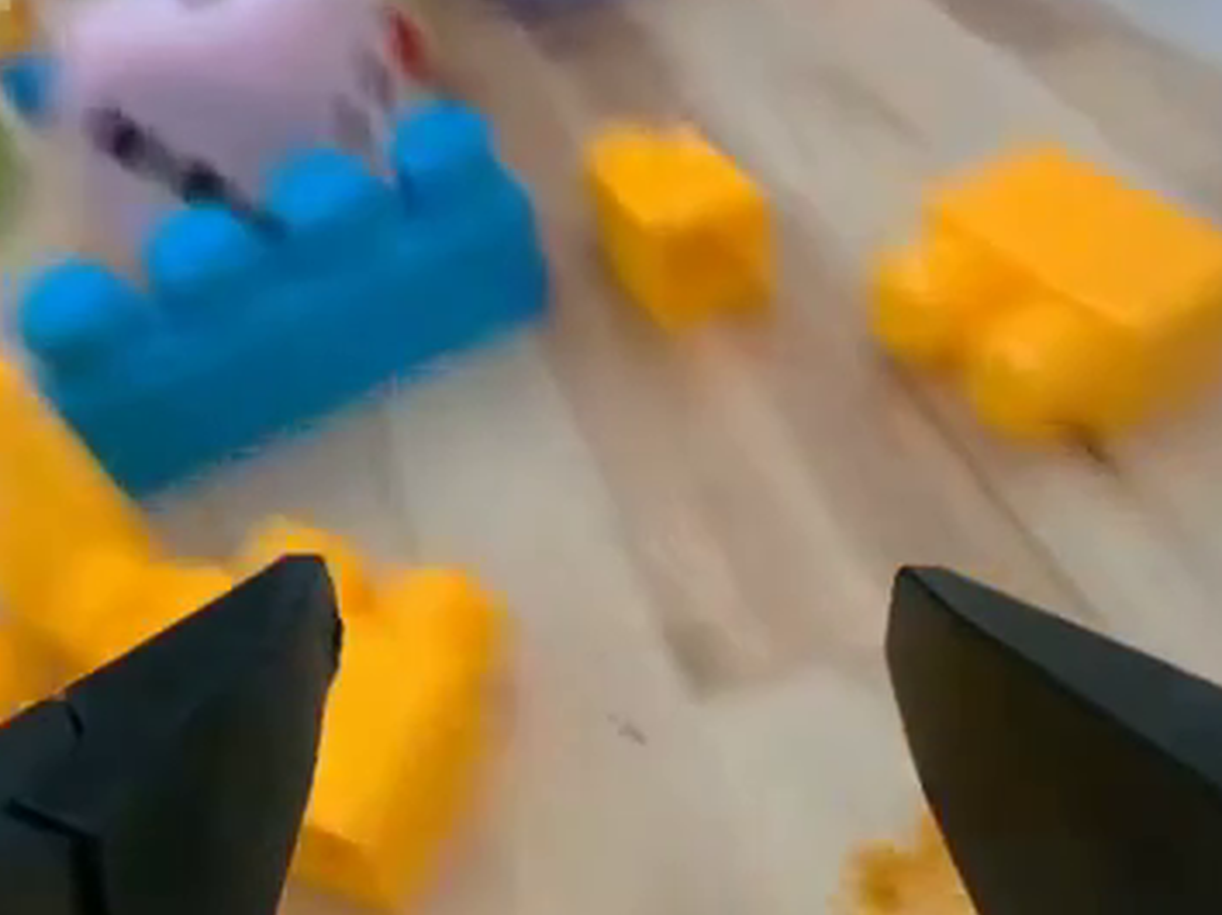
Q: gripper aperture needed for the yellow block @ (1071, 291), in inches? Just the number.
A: 2.7
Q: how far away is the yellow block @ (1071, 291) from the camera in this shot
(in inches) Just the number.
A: 9.2
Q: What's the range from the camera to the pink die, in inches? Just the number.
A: 11.6
